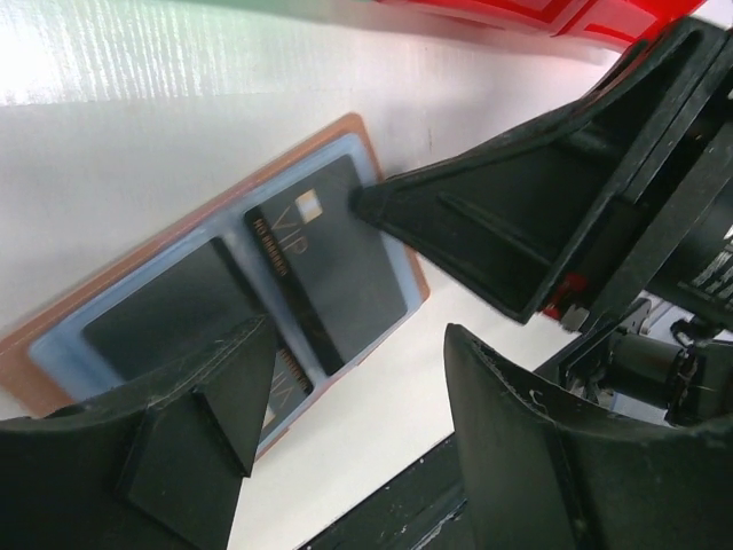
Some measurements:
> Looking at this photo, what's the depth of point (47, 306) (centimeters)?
13.5 centimeters
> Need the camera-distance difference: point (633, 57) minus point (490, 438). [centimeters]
6.9 centimeters
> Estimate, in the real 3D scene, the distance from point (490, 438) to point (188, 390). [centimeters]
5.9 centimeters
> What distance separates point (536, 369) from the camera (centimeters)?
36.2 centimeters
